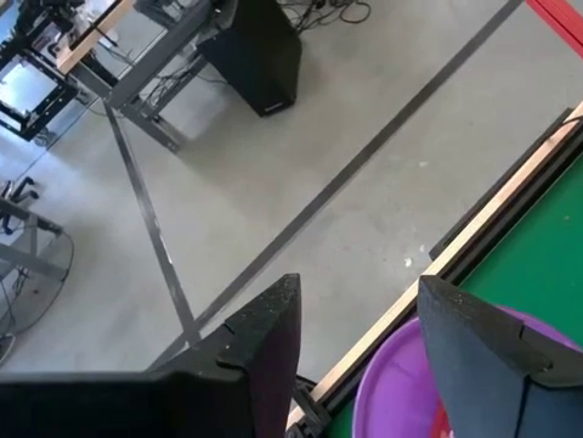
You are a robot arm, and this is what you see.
Give the range difference of point (11, 323) relative to point (320, 303). Answer in m. Reply in plain English.
Answer:
My estimate is 1.46 metres.
Quick one: depth of point (381, 196)? Answer in m. Reply in plain English.
Answer:
It's 1.60 metres away.
Distance from point (360, 245) to point (75, 243)? Answer in m. Reply in plain English.
Answer:
About 2.40 metres apart.
What's the distance from my viewpoint to point (492, 275)? Answer in m. Reply in plain English.
Answer:
About 0.40 metres.
I want to know how far point (492, 275) is from point (320, 303). Answer in m. Reply in plain English.
Answer:
That's roughly 1.15 metres.
depth of point (360, 245)
Answer in m. Reply in plain English.
Answer:
Looks like 1.55 metres.
what is distance of point (75, 243) to the camera
Answer in m. Reply in plain English.
Answer:
Close to 3.05 metres.
How much distance separates the camera from point (477, 391)? Answer in m. Reply in plain English.
Answer:
I'd say 0.07 metres.
